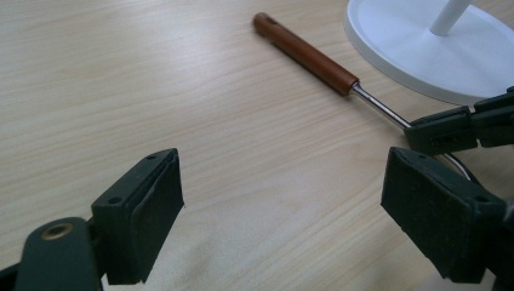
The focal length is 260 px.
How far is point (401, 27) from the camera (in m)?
0.29
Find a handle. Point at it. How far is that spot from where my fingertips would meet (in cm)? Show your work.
Where the fingertips would meet: pixel (281, 160), depth ≈ 11.2 cm
Handle: pixel (293, 45), depth ≈ 23.9 cm
Forward = object depth − fingertip depth = 23.9 − 11.2 = 12.7 cm
Right of the fingertips ≈ 2.4 cm
Down from the fingertips ≈ -9.8 cm
Straight-line distance = √(forward² + right² + down²) = √(12.7² + 2.4² + (-9.8)²) = 16.2 cm
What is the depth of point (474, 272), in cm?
6.6
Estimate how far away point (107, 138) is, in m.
0.18
